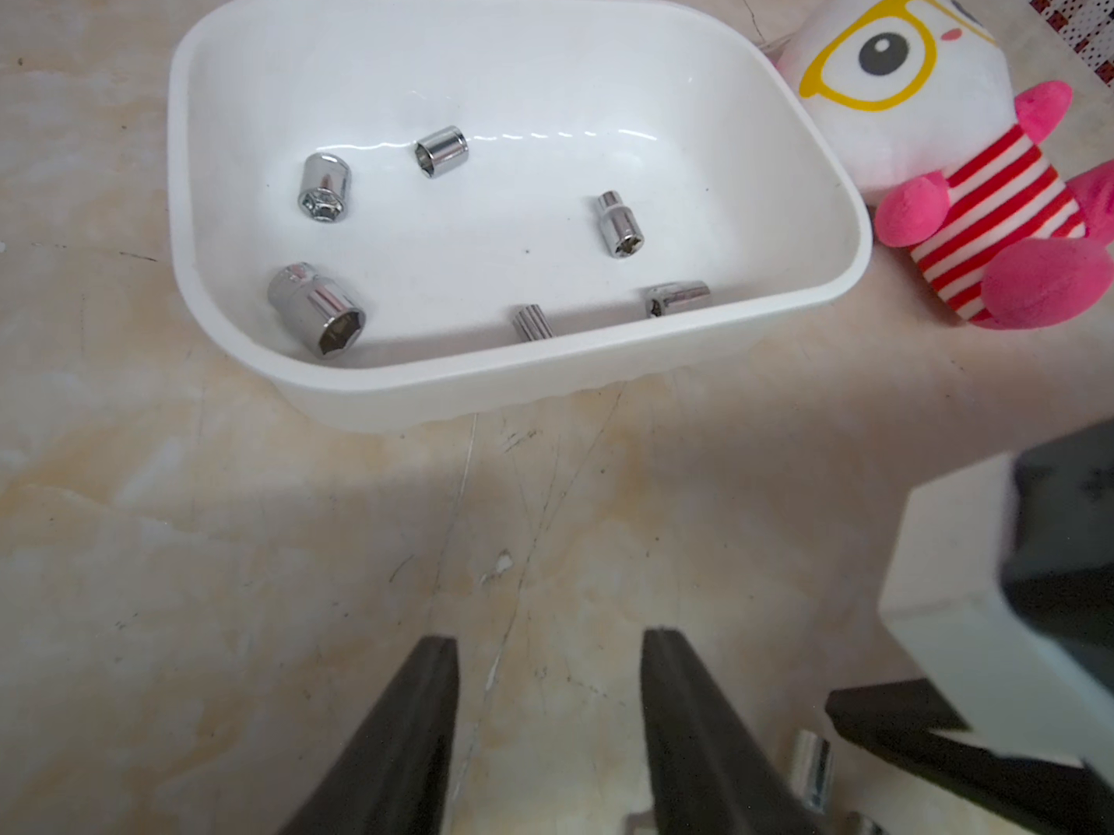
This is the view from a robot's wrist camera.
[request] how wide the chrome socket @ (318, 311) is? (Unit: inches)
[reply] 1 in.
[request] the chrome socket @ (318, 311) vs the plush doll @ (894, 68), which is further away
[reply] The plush doll.
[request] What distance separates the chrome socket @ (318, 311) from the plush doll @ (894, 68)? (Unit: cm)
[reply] 28 cm.
